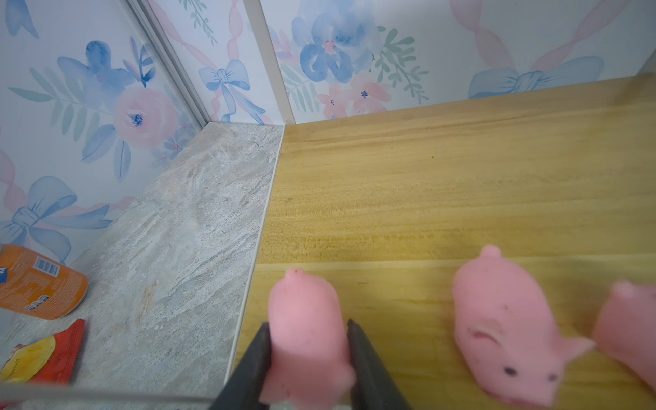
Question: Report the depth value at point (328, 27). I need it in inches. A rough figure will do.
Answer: 15 in

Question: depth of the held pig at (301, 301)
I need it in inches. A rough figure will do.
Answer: 3 in

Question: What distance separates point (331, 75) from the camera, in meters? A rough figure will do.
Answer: 0.44 m

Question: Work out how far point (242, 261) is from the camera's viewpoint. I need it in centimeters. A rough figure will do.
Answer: 34 cm

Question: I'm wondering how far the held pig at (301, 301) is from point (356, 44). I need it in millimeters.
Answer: 425 mm

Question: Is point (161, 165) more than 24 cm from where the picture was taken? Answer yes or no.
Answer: yes

